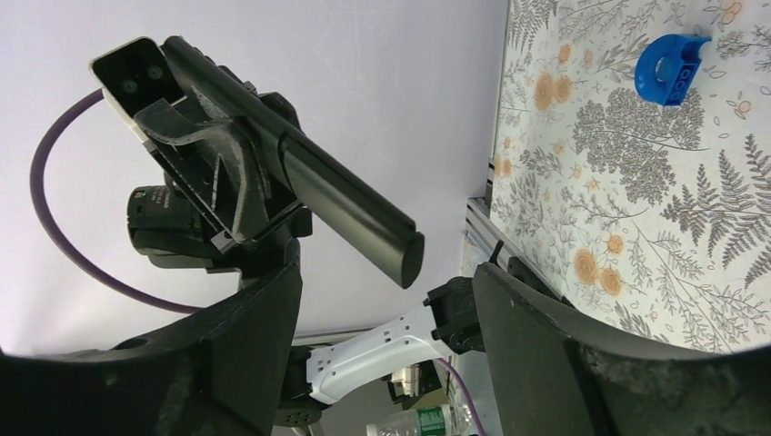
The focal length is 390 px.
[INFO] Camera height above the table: 274 mm
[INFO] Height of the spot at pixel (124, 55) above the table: 393 mm
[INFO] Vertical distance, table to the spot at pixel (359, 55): 207 mm
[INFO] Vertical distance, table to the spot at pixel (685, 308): 0 mm
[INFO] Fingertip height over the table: 254 mm
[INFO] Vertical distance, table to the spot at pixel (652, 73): 30 mm
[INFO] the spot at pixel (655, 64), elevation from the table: 29 mm
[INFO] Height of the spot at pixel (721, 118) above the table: 0 mm
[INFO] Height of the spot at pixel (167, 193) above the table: 397 mm
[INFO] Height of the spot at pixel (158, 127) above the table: 365 mm
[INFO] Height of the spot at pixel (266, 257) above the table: 331 mm
